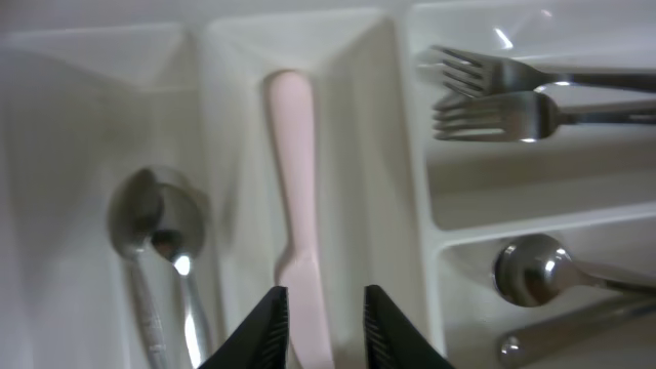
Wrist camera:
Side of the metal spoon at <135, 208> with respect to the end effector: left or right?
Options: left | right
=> left
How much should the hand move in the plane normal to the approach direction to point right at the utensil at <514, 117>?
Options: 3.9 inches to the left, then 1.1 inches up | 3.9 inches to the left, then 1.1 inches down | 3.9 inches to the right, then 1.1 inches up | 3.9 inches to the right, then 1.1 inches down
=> 3.9 inches to the right, then 1.1 inches up
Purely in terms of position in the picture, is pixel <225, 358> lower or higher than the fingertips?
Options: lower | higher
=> lower
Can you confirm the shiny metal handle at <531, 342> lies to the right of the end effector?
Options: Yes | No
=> Yes
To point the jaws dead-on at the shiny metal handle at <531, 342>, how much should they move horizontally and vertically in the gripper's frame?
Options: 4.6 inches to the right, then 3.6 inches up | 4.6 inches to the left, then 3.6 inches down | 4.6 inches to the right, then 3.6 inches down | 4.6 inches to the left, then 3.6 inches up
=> 4.6 inches to the right, then 3.6 inches down
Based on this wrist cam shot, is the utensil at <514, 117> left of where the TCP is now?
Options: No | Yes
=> No
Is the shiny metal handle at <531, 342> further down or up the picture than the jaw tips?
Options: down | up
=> down
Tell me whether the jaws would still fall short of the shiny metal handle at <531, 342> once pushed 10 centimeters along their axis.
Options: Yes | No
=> No
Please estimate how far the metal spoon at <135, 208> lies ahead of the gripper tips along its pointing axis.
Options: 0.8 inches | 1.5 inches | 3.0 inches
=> 3.0 inches
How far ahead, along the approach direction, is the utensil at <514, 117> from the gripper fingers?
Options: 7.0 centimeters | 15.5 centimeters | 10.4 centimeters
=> 10.4 centimeters
